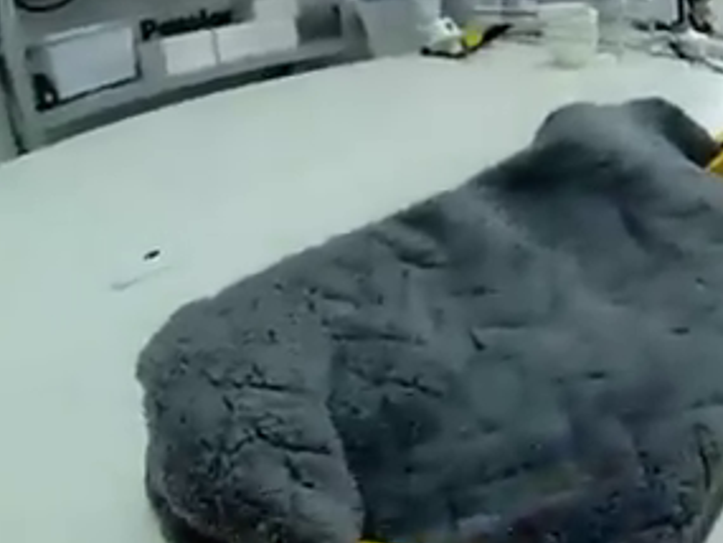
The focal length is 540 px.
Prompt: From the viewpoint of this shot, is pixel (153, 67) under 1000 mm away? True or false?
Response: False

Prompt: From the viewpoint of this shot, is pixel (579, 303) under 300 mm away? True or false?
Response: True

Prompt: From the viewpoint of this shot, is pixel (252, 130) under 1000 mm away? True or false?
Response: True

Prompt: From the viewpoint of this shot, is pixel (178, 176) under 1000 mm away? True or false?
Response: True

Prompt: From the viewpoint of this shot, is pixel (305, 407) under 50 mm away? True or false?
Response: False

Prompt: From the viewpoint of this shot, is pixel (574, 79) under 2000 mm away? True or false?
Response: True

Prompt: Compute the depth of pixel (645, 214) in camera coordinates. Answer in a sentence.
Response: From the lens, pixel (645, 214) is about 219 mm away.

